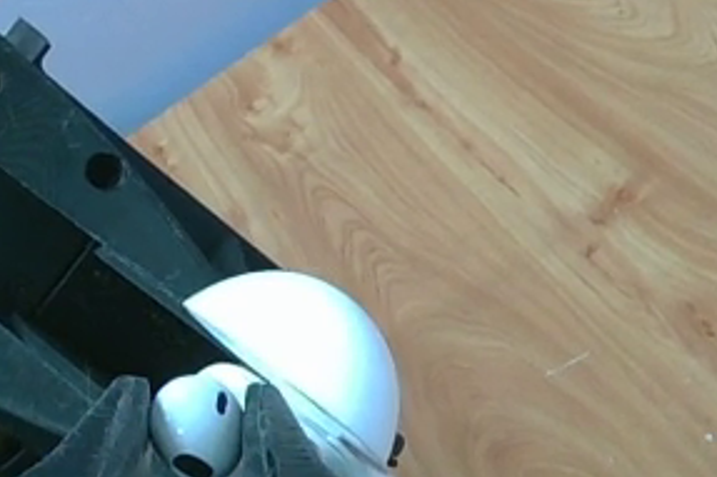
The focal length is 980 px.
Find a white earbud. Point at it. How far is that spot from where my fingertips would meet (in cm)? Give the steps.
Where the fingertips would meet: at (197, 409), depth ≈ 14.9 cm
White earbud: at (193, 423), depth ≈ 14.1 cm
Ahead = object depth − fingertip depth = 14.1 − 14.9 = -0.8 cm
Right of the fingertips ≈ 0.0 cm
Down from the fingertips ≈ 0.1 cm
Total distance = √(ahead² + right² + down²) = √((-0.8)² + 0.0² + 0.1²) = 0.8 cm
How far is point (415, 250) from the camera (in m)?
0.538
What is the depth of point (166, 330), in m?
0.230
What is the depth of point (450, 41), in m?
0.633
